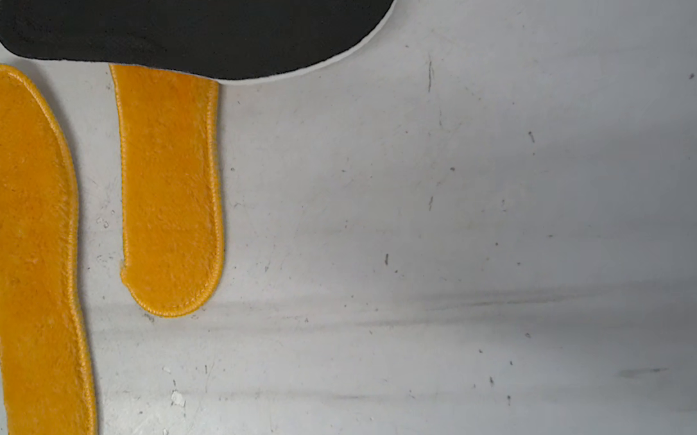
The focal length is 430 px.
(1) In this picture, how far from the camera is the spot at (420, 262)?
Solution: It's about 0.214 metres away.
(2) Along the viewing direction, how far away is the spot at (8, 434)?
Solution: The camera is 0.210 metres from the spot at (8, 434).
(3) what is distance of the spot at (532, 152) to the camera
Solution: It's 0.218 metres away.
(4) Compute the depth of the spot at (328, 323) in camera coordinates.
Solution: Around 0.213 metres.
